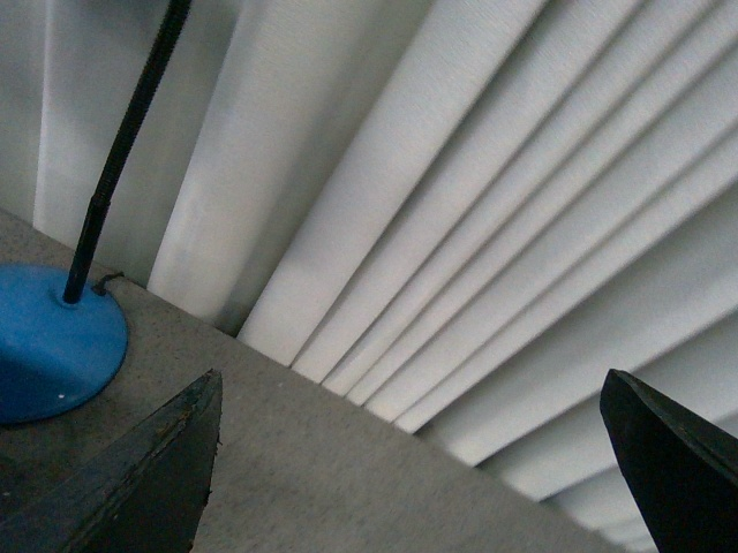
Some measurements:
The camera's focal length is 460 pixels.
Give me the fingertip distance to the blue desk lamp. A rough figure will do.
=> 14 inches
